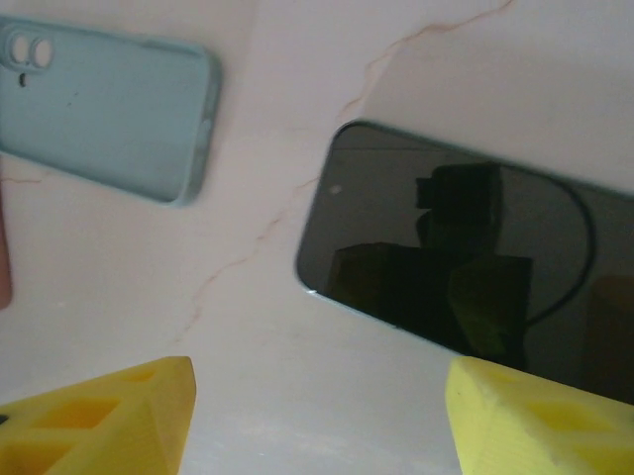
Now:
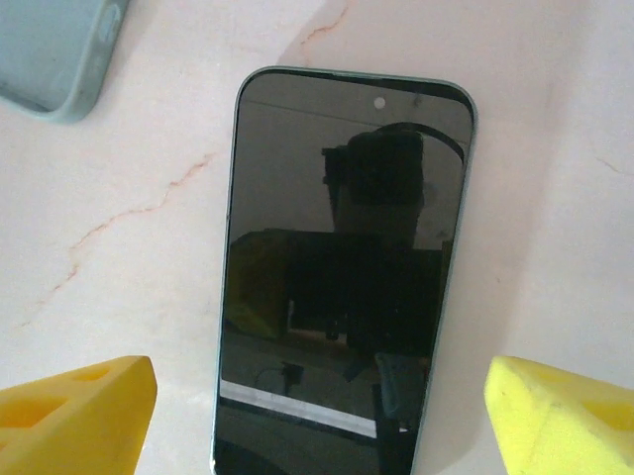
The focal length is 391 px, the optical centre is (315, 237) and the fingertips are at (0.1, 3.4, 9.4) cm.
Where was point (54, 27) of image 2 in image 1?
[171, 143]
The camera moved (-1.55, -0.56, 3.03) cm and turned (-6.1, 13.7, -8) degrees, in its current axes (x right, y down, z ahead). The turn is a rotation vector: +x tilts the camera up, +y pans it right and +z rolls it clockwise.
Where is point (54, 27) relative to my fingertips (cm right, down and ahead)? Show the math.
Match in image 1: (171, 143)
Lens distortion: small
Without the rotation = (171, 143) rotated by (6.1, -13.7, 8) degrees = (65, 52)
Shift in y = 52 − 27 = 25 px
Pixels from centre = 52 − 237 = -185 px
Depth = (focal length × move down − pixels from centre × move ahead) / shift = (391 × (-0.56) − (-185) × 3.03) / 25 = (-218.96 − (-560.55)) / 25 = 341.59 / 25 = 13.7 cm
Right of the camera ≈ -9.2 cm
Down from the camera ≈ -7.5 cm
Offset = (right, down, depth) − fingertips = (-9.2, -7.5, 13.7) − (0.1, 3.4, 9.4) = (-9.3, -10.9, 4.3) cm
Is that point where the fingertips would close? no
